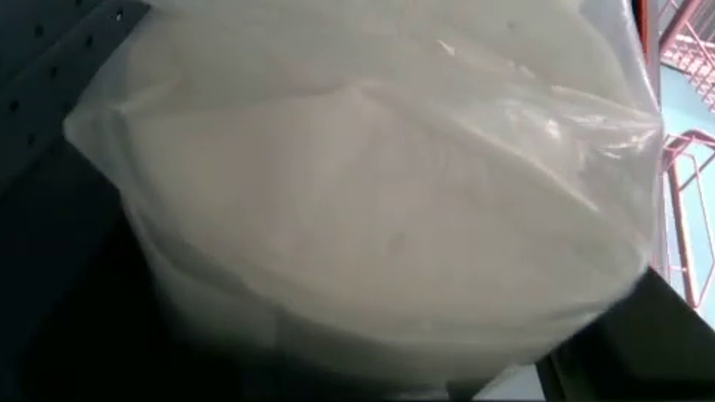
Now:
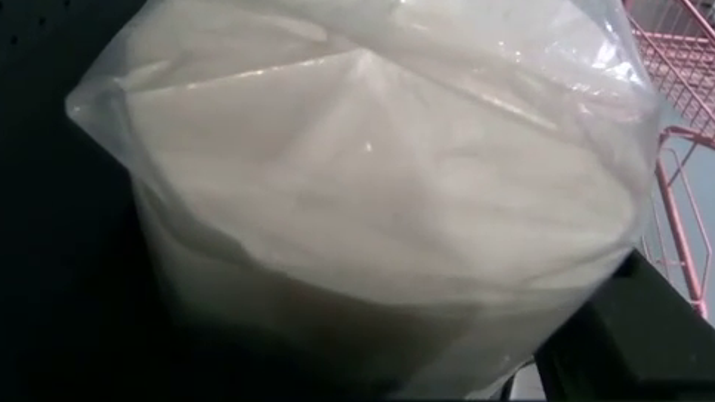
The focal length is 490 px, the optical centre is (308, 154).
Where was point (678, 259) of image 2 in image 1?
[680, 265]
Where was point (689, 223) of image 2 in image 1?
[694, 228]
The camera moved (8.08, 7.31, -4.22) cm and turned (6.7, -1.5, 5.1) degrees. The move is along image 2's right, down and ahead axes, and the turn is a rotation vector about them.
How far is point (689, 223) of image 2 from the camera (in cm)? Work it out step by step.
In image 1: (694, 228)
Lens distortion: small
Corrected for the turn = (694, 228) rotated by (-6.7, 1.5, -5.1) degrees = (732, 253)
Disparity in x = 732 - 689 = 43 px
Pixels from centre = 732 - 308 = 424 px
Depth = (focal length * move right - pixels from centre * move ahead) / disparity = (490 * 8.08 - 424 * (-4.22)) / 43 = (3959.2 - (-1789.28)) / 43 = 5748.48 / 43 = 133.7 cm
